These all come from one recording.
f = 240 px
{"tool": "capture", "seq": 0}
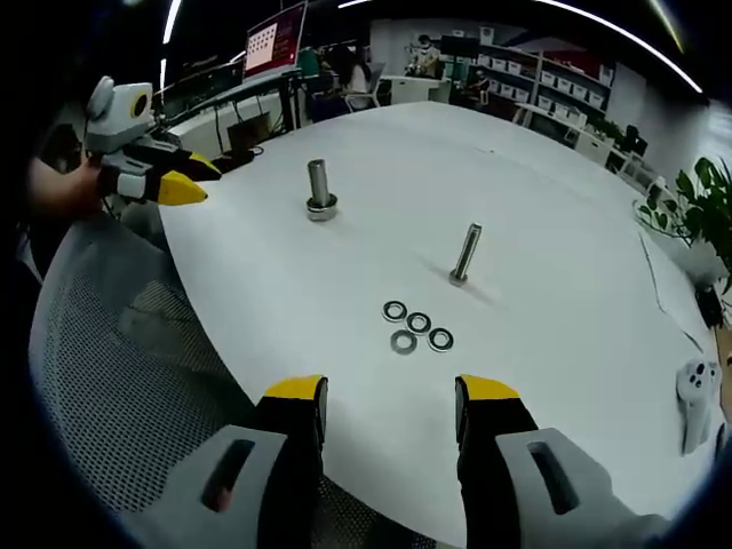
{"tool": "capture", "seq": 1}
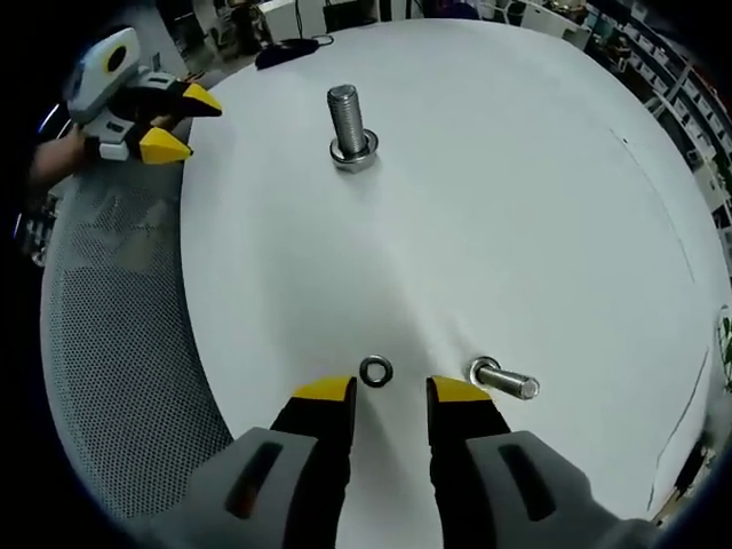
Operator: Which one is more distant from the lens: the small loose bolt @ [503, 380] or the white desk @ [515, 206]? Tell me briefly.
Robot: The white desk is deeper.
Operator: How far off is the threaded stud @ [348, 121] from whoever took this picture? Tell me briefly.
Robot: 13.2 centimeters.
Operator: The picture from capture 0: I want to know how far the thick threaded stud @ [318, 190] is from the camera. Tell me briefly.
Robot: Somewhere near 24.5 centimeters.
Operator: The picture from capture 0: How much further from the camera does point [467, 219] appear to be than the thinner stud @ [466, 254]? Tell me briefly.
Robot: Estimated 9.0 centimeters.
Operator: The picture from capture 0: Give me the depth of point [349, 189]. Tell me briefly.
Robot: Maybe 31.7 centimeters.
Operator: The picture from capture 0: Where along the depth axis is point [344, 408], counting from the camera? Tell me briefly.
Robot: 14.0 centimeters or so.
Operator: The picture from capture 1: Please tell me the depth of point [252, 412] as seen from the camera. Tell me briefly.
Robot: 13.1 centimeters from the camera.
